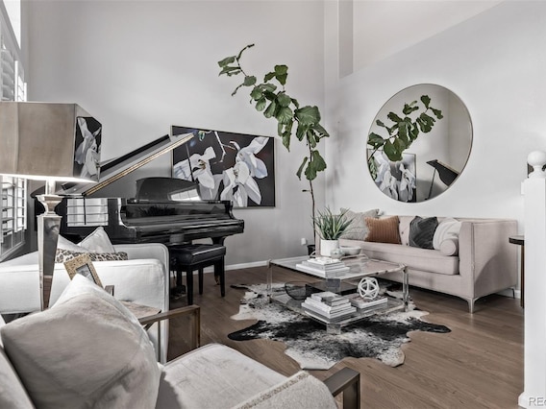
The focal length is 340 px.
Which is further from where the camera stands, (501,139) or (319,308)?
(501,139)

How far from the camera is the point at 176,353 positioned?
2.16 m

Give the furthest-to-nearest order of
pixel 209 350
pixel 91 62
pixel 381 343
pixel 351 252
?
1. pixel 91 62
2. pixel 351 252
3. pixel 381 343
4. pixel 209 350

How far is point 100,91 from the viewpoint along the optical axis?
398 cm

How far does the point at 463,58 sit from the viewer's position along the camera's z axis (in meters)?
3.85

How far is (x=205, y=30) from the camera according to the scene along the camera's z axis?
463 centimetres

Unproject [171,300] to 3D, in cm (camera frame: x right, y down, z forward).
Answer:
(-96, 91, 325)

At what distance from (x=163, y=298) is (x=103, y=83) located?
10.7ft

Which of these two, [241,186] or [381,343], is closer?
[381,343]

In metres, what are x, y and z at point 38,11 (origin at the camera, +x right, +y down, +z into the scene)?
(-2.46, -2.03, 3.62)

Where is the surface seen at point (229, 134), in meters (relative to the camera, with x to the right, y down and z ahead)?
(-0.61, -0.98, 4.79)

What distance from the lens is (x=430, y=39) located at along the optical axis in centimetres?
421

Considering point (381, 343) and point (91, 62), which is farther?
point (91, 62)

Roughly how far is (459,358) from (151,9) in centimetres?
484

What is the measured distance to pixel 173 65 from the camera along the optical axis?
4.42 meters

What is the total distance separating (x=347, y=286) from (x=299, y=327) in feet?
3.90

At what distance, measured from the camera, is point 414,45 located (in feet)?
14.4

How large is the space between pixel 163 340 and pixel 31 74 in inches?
133

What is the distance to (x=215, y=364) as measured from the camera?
1.15 metres

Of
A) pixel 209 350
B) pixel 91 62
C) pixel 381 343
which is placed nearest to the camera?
pixel 209 350

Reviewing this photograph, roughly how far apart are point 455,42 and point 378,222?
2.31m

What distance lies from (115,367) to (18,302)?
1171 mm

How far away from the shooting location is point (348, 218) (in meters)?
4.69
